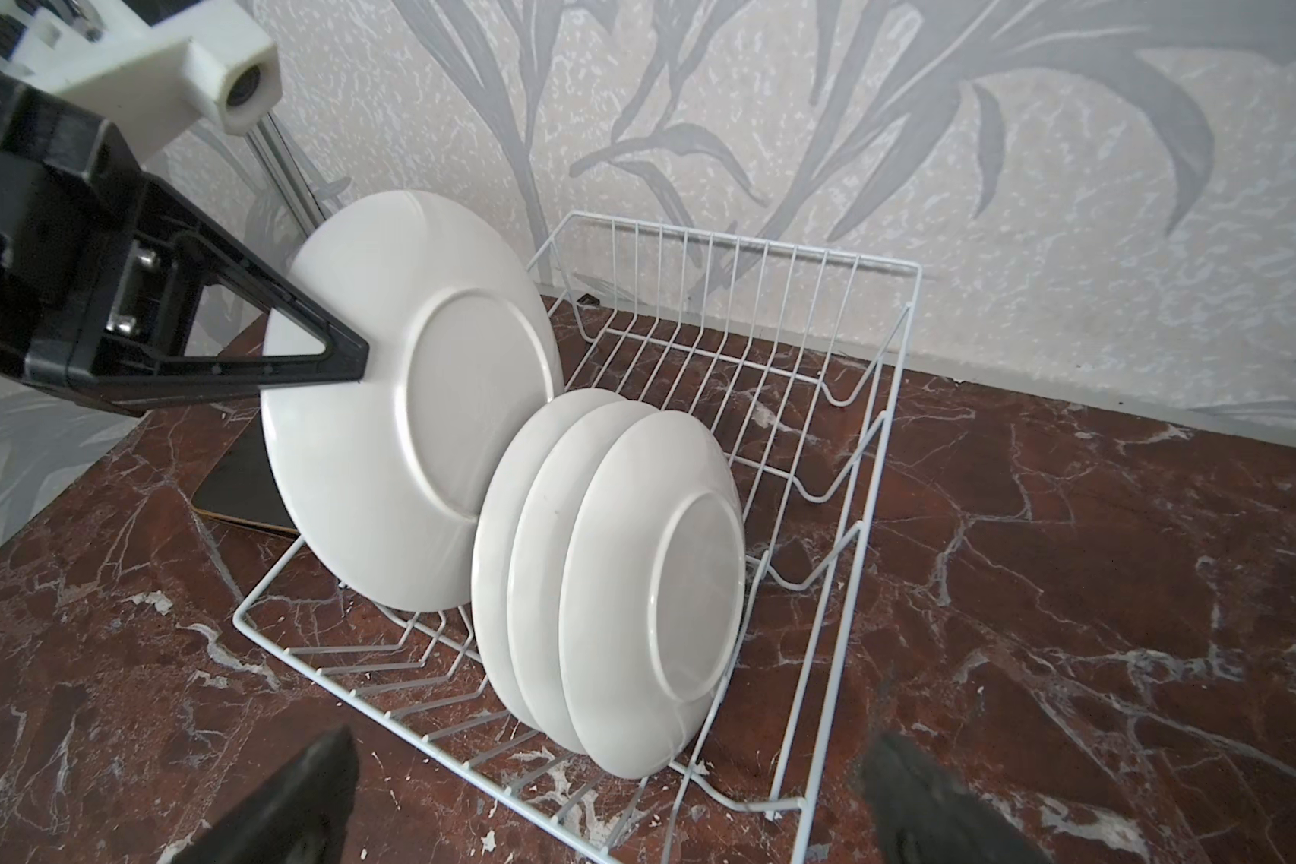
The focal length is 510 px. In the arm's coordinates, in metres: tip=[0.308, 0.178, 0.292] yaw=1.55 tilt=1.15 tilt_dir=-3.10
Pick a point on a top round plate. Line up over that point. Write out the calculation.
Top round plate: pixel (532, 444)
Spot straight below the gripper: (658, 854)
Error right in the image ≈ -0.048 m
Error up in the image ≈ 0.158 m
Image right, in the arm's axes = (cos(yaw), sin(yaw)) = (cos(1.55), sin(1.55)) = (0.021, 1.000)
Image up, in the arm's axes = (-sin(yaw), cos(yaw)) = (-1.000, 0.021)
Move = error right × image right + error up × image up = -0.048 × (0.021, 1.000) + 0.158 × (-1.000, 0.021) = (-0.159, -0.045) m
Goal = tip + move = (0.308, 0.178) + (-0.159, -0.045) = (0.149, 0.133) m
Distance to move = √((-0.159)² + (-0.045)²) = 0.165 m
Lined up to begin with (within 0.02 m)? 0.165 ≥ 0.02, so no
